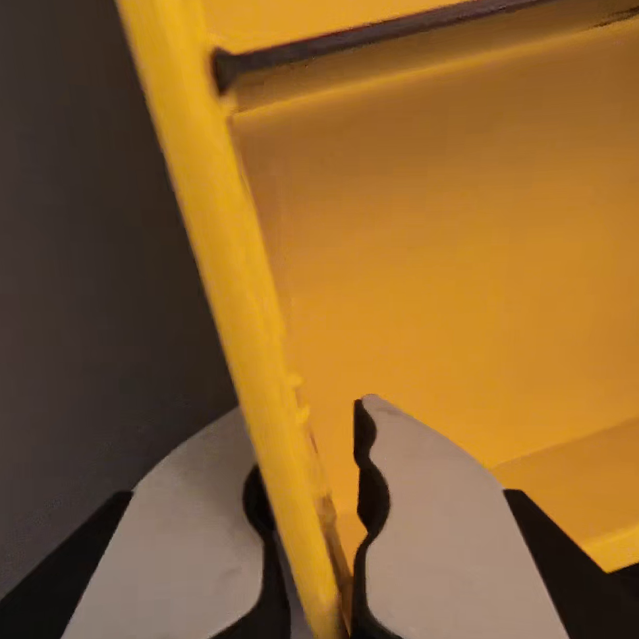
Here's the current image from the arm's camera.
1. I need the actual distance from the point at x=291, y=31 to the point at x=199, y=585, not the on-screen one.
A. 131 mm
B. 286 mm
C. 60 mm
D. 28 mm
A. 131 mm
2. What depth would a depth sensor at the camera report for the point at x=199, y=585?
A. 122 mm
B. 70 mm
B. 70 mm
3. how much further is the point at x=534, y=295 than the point at x=230, y=350 from the cam
A. 65 mm
B. 107 mm
C. 178 mm
B. 107 mm
4. how far away is the point at x=170, y=607 from the camera in this shot
A. 14 mm
B. 31 mm
C. 66 mm
C. 66 mm
